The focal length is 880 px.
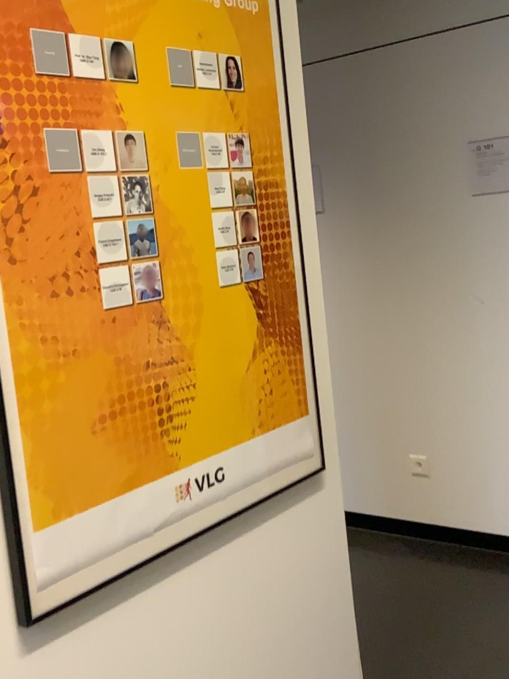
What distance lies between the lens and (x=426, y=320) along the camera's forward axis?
12.3 ft

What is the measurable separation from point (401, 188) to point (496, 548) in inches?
61.5

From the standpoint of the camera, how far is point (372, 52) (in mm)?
3660

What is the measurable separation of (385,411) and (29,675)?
2.61 metres

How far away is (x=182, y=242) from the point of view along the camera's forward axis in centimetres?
180

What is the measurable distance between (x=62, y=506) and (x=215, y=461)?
0.41m

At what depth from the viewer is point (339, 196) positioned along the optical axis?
389cm

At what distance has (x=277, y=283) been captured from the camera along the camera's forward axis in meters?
2.04

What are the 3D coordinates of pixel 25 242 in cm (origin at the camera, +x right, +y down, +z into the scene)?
(-39, -17, 149)

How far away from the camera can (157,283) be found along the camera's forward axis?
5.70 feet

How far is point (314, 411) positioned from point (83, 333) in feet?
2.62

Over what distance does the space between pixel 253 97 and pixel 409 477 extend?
2.37 meters

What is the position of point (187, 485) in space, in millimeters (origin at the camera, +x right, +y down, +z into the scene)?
(-139, 300, 1813)

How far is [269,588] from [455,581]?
5.45 ft

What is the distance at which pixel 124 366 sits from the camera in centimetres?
166

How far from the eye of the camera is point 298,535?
2169mm

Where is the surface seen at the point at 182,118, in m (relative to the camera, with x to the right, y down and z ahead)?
(-0.15, -0.46, 1.80)

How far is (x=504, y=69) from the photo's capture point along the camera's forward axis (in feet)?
11.0
